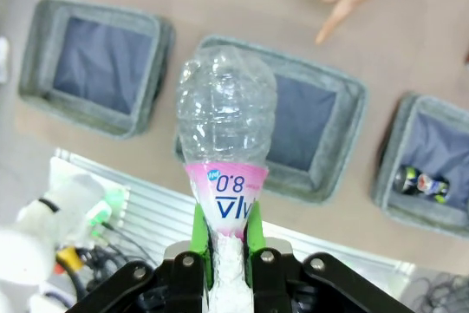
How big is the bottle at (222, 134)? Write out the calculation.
Physical span: about 7.8 cm
Edges: (214, 230), (231, 47)
Span in pixels = sqrt((231 - 214)^2 + (230 - 47)^2) = 184 px
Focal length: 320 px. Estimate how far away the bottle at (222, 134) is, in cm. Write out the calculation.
Depth = focal length * physical span / span in pixels = 320 * 7.8 / 184 = 13.6 cm
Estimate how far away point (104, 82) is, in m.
0.60
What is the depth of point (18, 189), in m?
1.78
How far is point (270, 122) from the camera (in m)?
0.14
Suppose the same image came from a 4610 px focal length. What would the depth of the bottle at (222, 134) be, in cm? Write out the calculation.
Depth = focal length * physical span / span in pixels = 4610 * 7.8 / 184 = 195.4 cm
